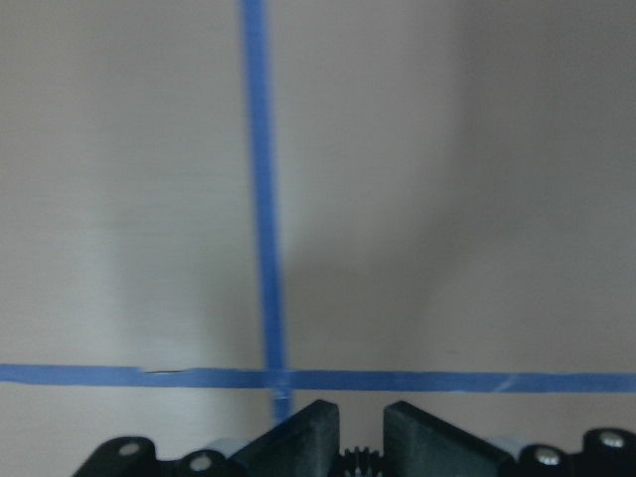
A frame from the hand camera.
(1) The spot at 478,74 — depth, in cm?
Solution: Estimated at 18.5 cm.
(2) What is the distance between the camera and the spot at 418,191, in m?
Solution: Roughly 0.195 m from the viewpoint.
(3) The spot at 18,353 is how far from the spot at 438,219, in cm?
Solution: It's about 20.1 cm.
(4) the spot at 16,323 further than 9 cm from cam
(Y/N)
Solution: Y
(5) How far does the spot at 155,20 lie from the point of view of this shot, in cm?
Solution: It's roughly 18.4 cm from the lens.
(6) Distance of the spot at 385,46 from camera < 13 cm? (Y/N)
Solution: N
